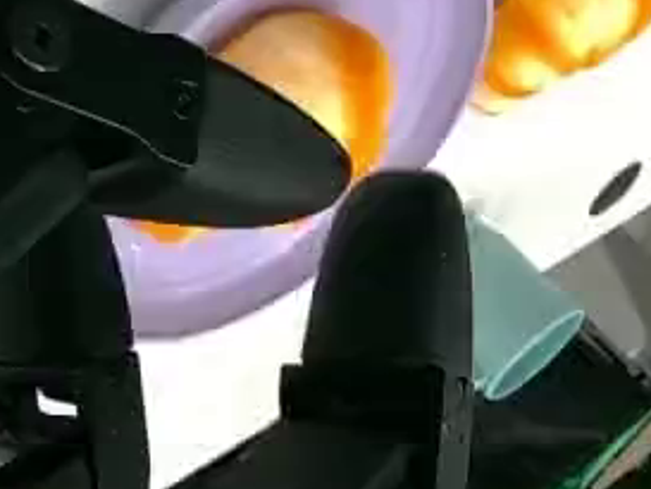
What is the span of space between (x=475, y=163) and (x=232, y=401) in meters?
0.20

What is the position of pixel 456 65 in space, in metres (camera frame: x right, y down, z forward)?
(0.054, -0.073, 0.400)

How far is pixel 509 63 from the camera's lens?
1.380ft

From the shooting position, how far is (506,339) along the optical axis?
53.3 cm

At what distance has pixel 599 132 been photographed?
63.9cm

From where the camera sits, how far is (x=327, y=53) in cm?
32.0

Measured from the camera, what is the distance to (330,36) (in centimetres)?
32.3

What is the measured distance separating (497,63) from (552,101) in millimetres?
137

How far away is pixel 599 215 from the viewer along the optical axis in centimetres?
78.4

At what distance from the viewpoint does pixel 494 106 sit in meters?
0.45

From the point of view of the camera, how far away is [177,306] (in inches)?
15.67

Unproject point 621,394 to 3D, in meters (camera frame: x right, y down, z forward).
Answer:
(0.392, 0.200, 1.220)

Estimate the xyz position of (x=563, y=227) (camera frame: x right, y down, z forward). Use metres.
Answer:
(0.187, -0.012, 0.740)

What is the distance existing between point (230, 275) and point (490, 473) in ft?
2.54

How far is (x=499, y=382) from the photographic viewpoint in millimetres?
570

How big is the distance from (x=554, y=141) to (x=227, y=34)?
329mm
